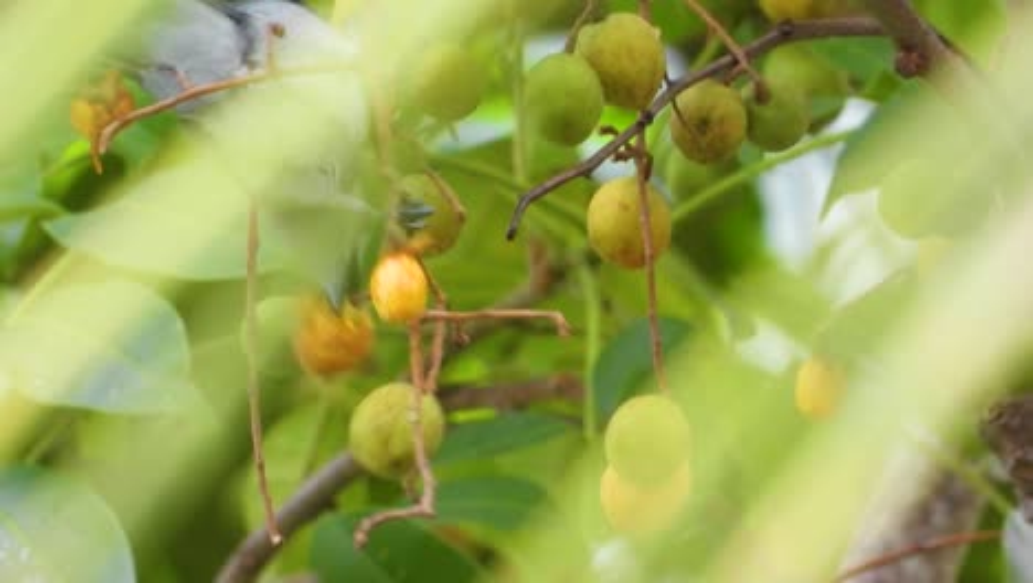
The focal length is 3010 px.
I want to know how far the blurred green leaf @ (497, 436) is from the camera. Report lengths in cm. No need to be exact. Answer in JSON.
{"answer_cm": 78}
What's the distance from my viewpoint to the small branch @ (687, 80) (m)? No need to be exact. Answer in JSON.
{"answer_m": 0.59}
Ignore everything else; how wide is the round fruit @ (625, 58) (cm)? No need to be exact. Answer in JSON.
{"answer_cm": 2}
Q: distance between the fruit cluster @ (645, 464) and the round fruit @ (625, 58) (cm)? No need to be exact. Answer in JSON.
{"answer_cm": 8}
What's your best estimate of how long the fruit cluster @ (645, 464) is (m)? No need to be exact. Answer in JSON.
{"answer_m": 0.03}
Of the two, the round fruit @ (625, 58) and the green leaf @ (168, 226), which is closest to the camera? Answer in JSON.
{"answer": "round fruit"}
